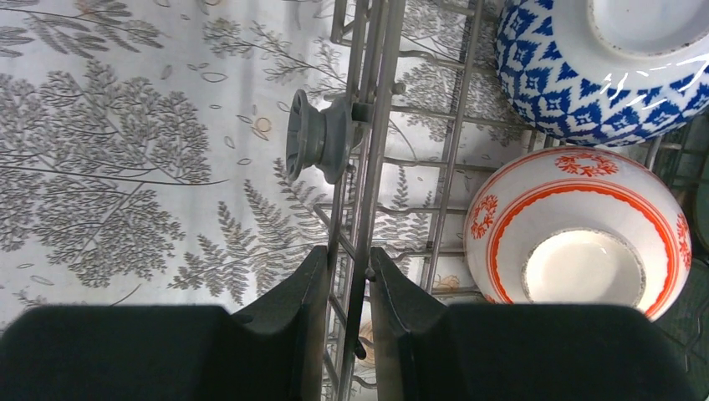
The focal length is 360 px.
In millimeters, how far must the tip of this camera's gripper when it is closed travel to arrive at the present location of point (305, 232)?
64

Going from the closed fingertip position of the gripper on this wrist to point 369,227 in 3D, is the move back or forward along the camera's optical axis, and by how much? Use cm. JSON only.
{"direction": "back", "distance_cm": 3.4}

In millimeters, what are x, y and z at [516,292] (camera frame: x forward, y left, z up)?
(183, -82, -45)

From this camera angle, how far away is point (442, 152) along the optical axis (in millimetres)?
220

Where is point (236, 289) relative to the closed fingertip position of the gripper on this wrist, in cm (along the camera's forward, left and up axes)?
(5.4, 6.6, -2.9)

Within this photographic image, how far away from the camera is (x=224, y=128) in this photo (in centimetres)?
18.1

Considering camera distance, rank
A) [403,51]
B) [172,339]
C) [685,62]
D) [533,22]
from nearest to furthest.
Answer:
[172,339], [685,62], [533,22], [403,51]

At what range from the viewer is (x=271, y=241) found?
203 millimetres

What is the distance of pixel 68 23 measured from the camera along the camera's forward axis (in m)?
0.152

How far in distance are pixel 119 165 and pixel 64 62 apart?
0.158 feet

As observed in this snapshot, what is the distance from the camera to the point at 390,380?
0.221ft

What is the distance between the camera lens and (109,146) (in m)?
0.168

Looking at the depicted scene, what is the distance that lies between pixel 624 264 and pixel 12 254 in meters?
0.281

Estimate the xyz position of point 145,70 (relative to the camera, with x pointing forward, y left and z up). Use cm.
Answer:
(16.5, 9.8, 6.2)

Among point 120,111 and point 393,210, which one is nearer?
point 120,111

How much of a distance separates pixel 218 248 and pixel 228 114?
2.81 inches

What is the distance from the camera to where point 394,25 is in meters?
0.109

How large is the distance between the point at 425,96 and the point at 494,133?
0.054 metres

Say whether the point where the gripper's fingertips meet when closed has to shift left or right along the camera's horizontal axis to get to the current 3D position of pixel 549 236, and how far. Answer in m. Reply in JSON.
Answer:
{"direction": "right", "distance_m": 0.093}

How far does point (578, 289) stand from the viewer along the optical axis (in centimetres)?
16.8

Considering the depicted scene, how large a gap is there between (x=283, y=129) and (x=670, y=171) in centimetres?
28.7

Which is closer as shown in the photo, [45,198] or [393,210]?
[45,198]

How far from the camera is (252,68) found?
0.584 feet

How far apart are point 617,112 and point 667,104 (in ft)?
0.062

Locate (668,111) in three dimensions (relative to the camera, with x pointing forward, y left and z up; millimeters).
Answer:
(162, -142, 42)

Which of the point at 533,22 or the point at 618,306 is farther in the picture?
the point at 533,22

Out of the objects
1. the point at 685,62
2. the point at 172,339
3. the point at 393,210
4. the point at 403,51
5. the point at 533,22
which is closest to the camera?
the point at 172,339
